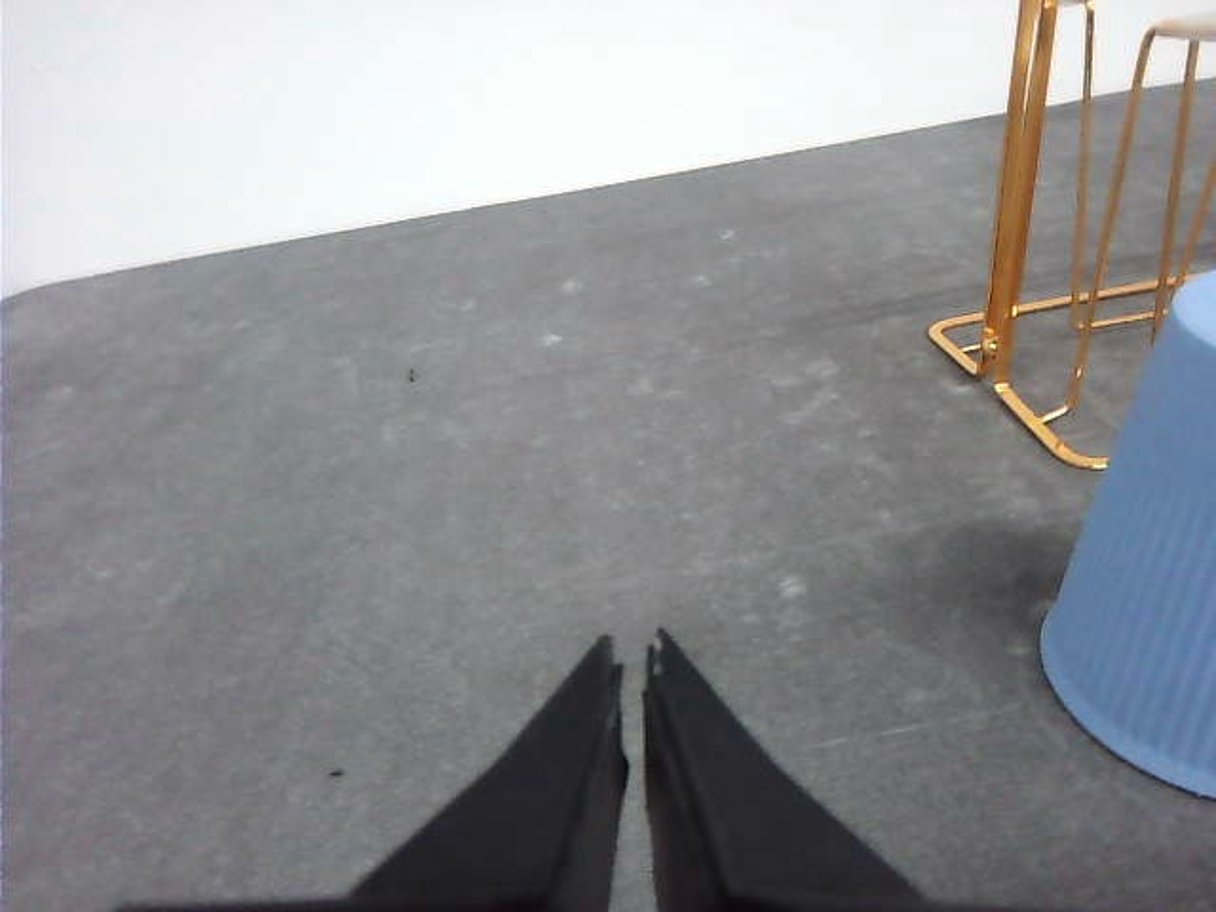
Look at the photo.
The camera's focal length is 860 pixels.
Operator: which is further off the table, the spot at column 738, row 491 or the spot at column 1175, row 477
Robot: It's the spot at column 1175, row 477.
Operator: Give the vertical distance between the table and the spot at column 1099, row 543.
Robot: It's 0.049 m up.
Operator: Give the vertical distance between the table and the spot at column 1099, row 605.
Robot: It's 0.035 m up.
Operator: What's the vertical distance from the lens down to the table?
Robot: It's 0.203 m up.
